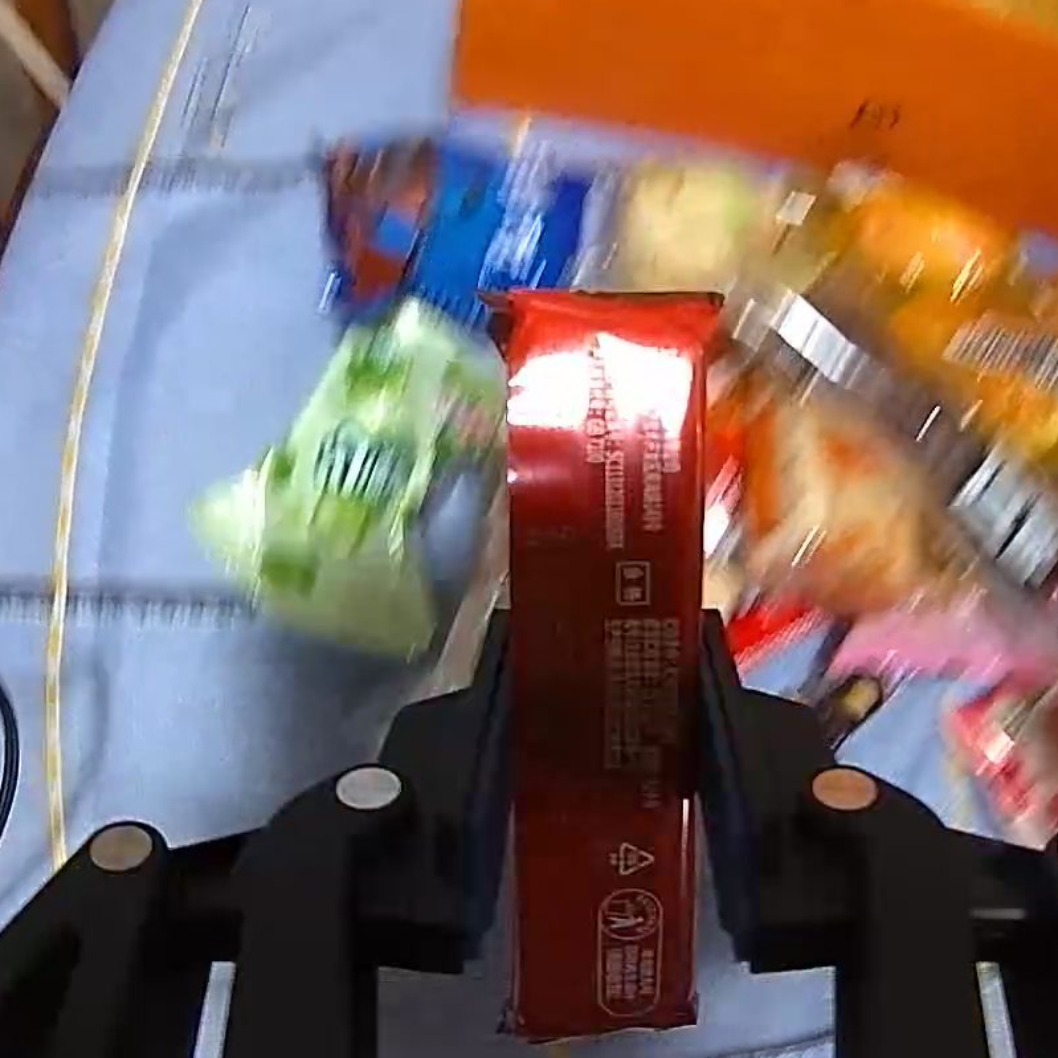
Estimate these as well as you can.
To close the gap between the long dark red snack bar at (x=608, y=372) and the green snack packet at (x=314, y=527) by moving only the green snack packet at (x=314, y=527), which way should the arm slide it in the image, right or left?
right
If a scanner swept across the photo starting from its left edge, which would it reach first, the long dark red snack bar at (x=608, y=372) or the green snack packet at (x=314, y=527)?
the green snack packet
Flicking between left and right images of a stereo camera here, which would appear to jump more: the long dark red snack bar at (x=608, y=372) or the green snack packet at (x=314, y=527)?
the long dark red snack bar
